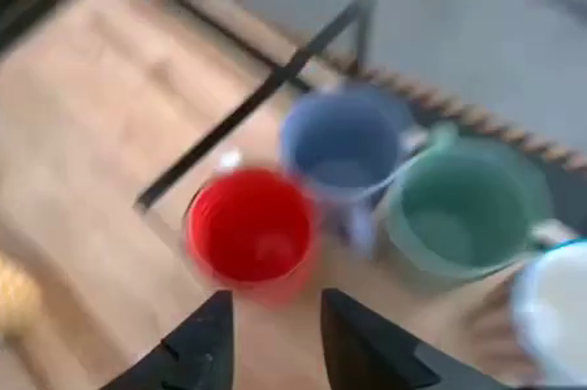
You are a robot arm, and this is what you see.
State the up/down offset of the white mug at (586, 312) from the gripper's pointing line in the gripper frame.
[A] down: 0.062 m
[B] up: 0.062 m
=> [A] down: 0.062 m
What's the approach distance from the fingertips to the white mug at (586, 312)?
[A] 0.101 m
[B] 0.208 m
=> [A] 0.101 m
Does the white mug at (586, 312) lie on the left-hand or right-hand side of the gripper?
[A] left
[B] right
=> [B] right
